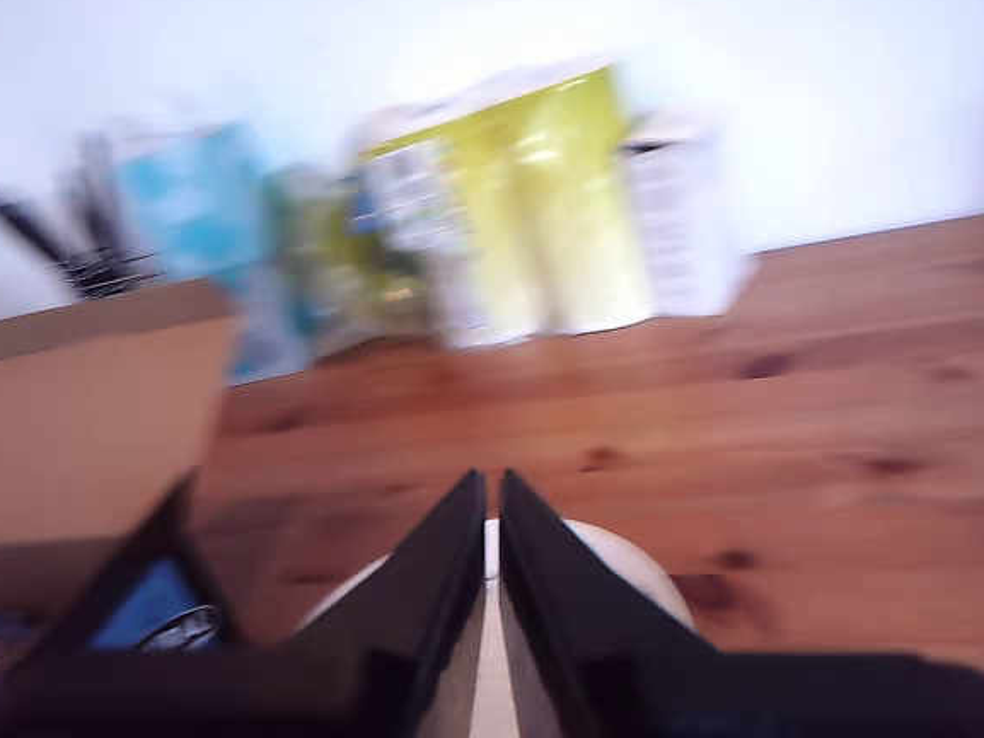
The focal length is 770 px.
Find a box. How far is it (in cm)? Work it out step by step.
Pixel: (86, 404)
Edges: (45, 613), (98, 301)
Size in pixels = sqrt((98 - 45)^2 + (613 - 301)^2) = 316 px
Actual size: about 18.7 cm
Distance = focal length * actual size / size in pixels = 770 * 18.7 / 316 = 45.6 cm
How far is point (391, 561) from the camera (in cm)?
9.7
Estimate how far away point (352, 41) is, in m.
0.709
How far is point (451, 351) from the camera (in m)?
0.732
